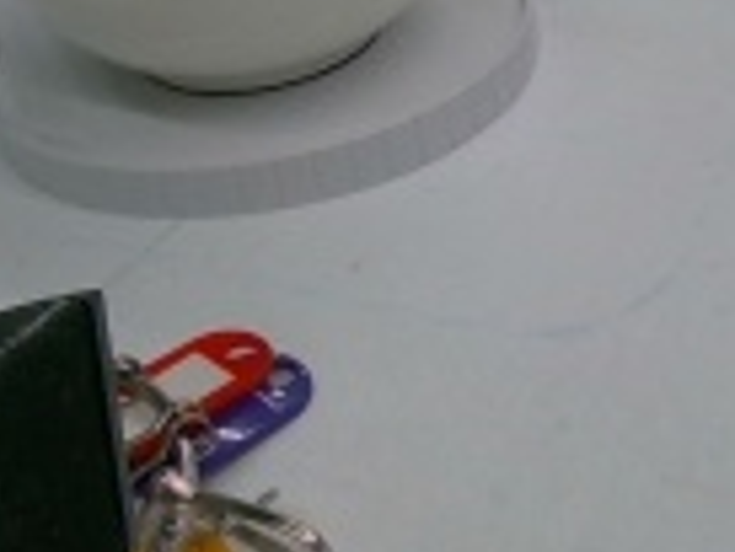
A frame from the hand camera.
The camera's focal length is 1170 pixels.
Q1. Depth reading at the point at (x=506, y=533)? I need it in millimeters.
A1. 215 mm

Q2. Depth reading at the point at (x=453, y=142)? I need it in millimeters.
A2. 323 mm

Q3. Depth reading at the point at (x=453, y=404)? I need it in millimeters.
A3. 244 mm

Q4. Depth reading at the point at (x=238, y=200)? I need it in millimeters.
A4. 312 mm

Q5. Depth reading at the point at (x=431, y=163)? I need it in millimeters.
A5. 320 mm

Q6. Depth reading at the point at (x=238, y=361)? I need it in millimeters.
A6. 254 mm

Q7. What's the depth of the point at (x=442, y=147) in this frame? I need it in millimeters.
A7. 320 mm

